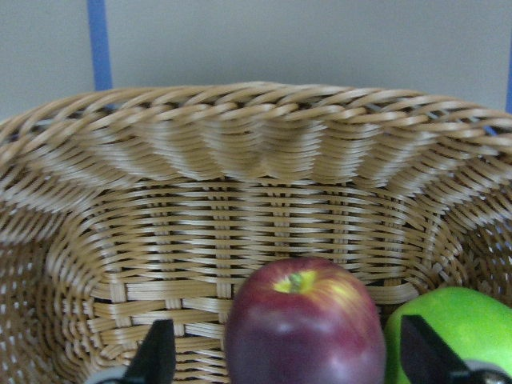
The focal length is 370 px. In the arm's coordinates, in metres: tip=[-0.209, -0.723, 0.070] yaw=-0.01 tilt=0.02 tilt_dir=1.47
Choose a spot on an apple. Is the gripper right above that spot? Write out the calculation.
Apple: pixel (302, 324)
Going straight down, the gripper lands at: (284, 323)
Offset right in the picture ≈ 0.008 m
Offset up in the picture ≈ -0.001 m
Picture right, in the arm's axes = (cos(yaw), sin(yaw)) = (cos(-0.01), sin(-0.01)) = (1.000, -0.010)
Picture up, in the arm's axes = (-sin(yaw), cos(yaw)) = (0.010, 1.000)
Move = offset right × picture right + offset up × picture up = 0.008 × (1.000, -0.010) + (-0.001) × (0.010, 1.000) = (0.008, -0.001) m
Target = tip + move = (-0.209, -0.723) + (0.008, -0.001) = (-0.201, -0.724) m
Distance to move = √(0.008² + (-0.001)²) = 0.008 m
Lined up (within 0.02 m)? 0.008 < 0.02, so yes
